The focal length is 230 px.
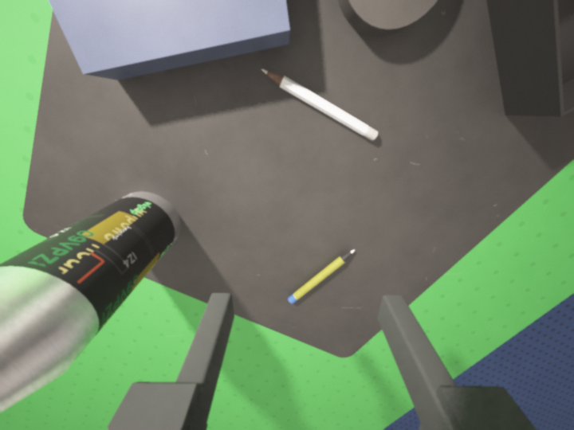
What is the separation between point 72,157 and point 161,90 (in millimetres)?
106

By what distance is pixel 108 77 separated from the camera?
0.168 metres

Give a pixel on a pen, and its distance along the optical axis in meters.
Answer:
[320, 277], 0.255 meters

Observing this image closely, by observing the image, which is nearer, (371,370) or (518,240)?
(518,240)

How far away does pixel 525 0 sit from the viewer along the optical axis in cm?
14.0

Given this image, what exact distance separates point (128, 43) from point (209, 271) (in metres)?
0.209

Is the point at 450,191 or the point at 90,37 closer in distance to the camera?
the point at 90,37

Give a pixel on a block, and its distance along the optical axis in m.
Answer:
(167, 32), 0.140 m

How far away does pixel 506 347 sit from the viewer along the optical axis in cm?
149.0

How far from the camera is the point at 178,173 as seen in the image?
0.211m

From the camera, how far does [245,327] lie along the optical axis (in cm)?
29.9

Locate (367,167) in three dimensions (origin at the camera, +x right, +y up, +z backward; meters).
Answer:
(0.075, 0.044, -0.211)

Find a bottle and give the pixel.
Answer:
[75, 288]

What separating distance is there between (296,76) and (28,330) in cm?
21.6

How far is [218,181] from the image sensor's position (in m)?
0.215

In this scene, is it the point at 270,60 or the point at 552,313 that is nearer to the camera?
the point at 270,60

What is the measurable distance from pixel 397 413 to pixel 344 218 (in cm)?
40.0

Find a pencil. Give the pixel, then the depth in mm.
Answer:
[323,105], 181 mm

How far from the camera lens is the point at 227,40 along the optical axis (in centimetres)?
14.2

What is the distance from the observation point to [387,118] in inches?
7.61

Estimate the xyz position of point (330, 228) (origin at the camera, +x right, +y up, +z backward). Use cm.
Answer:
(4.6, -1.4, -23.7)
